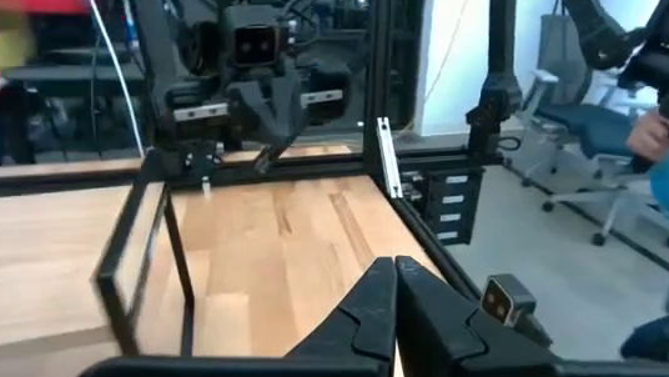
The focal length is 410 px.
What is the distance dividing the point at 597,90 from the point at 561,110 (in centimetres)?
29.5

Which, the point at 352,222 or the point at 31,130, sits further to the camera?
the point at 31,130

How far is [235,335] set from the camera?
1.336 ft

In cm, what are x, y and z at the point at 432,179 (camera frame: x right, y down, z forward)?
(19.7, -1.8, 81.0)

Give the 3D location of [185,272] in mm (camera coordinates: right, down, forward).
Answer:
(-162, 92, 440)

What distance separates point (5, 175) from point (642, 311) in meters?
2.14

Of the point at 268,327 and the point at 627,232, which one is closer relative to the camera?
the point at 268,327

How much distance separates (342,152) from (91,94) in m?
0.61

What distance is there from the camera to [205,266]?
51.6 centimetres

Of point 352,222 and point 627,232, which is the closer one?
point 352,222

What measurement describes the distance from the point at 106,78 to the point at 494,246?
1.85 metres

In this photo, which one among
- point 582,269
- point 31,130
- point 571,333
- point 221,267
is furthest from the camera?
point 31,130

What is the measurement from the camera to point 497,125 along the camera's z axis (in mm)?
808

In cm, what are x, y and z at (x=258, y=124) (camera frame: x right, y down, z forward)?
(-6.9, -5.8, 37.3)

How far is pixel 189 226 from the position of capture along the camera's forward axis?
609 millimetres

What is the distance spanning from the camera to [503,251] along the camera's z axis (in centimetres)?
202.4

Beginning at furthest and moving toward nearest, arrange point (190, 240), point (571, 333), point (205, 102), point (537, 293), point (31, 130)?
point (31, 130), point (537, 293), point (571, 333), point (190, 240), point (205, 102)

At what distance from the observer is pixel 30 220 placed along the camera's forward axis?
0.32 meters

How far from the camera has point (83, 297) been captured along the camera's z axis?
23.7cm

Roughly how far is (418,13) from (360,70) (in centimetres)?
287.9

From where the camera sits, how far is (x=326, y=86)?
42.4 cm

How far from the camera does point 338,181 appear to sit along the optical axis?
765 millimetres

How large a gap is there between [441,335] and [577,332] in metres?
1.80
